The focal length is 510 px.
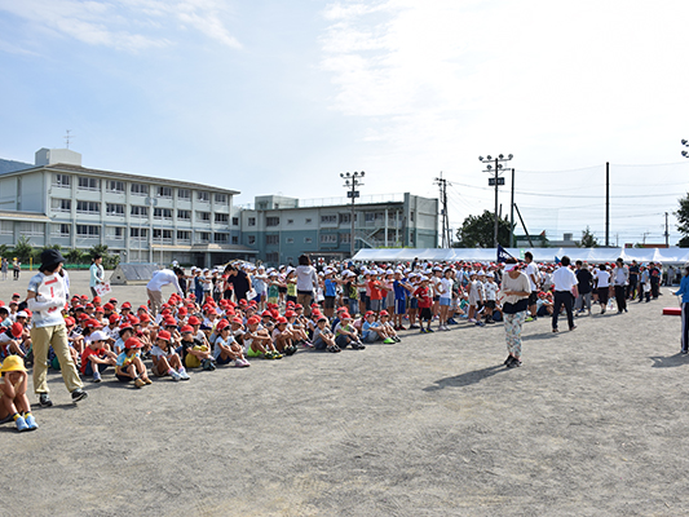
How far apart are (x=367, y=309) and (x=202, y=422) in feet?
31.8

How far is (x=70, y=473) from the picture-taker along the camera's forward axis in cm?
442

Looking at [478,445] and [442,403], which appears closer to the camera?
[478,445]

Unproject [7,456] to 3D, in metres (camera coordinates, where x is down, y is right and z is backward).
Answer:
(1.85, -3.13, -4.81)

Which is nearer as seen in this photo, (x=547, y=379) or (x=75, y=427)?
(x=75, y=427)

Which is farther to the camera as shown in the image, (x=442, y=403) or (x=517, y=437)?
(x=442, y=403)

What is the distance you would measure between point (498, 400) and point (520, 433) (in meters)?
1.29

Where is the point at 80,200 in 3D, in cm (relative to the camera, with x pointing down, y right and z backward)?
(-681, -3124, -6114)

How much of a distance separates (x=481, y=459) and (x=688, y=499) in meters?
1.61

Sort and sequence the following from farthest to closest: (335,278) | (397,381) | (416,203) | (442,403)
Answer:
1. (416,203)
2. (335,278)
3. (397,381)
4. (442,403)

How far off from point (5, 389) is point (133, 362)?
2.21m

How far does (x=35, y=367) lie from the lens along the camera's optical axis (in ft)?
20.8

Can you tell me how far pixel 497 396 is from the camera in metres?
6.79

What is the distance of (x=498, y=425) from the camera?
5.57 metres

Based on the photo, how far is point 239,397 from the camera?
694 centimetres

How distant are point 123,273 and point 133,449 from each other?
34208mm

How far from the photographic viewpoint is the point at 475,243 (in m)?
58.0

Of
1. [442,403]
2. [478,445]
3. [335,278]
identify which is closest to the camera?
[478,445]

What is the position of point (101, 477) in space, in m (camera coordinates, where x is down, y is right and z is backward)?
(1.85, -2.05, -4.35)

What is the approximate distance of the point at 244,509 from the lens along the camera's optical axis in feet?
12.3

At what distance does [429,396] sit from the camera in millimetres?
6836

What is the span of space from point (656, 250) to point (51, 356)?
36.8 metres

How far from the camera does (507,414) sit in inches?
236
